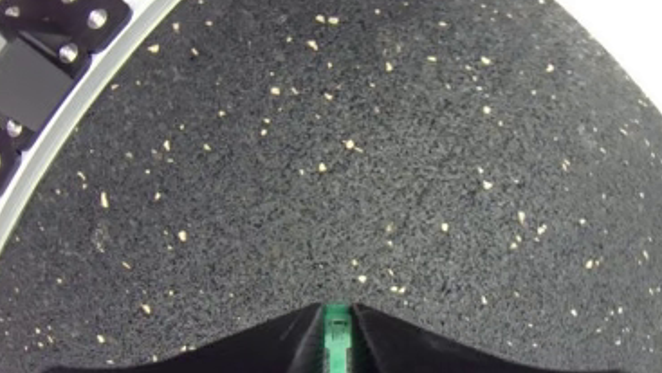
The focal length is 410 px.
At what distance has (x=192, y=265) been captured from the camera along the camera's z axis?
0.775 ft

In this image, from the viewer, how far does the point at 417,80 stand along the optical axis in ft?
0.835

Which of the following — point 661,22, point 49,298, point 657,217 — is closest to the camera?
point 49,298

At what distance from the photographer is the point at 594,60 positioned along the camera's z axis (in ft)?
0.865

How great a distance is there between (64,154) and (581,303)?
1.237 ft

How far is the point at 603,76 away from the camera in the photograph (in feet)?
0.861

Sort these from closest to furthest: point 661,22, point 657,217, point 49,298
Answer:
point 49,298 < point 657,217 < point 661,22

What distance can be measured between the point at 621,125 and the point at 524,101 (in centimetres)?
9.3

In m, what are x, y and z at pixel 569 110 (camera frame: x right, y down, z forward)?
(0.171, -0.057, 0.258)

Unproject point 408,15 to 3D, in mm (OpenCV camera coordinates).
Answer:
(52, -117, 260)

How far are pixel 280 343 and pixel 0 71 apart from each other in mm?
221

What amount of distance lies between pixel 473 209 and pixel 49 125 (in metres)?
0.278

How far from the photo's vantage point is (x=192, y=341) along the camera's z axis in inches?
9.12

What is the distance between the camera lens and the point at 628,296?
0.245 m

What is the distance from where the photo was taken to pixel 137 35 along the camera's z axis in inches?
9.55

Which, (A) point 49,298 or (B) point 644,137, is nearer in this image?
(A) point 49,298

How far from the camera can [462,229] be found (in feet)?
0.805

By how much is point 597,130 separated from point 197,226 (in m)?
0.288

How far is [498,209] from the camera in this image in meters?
0.247

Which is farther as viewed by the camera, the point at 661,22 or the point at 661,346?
the point at 661,22

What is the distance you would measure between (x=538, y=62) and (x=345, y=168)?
0.534 ft

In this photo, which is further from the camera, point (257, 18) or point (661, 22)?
point (661, 22)

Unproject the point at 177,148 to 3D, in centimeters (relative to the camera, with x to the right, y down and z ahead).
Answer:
(-9.6, -2.4, 24.3)
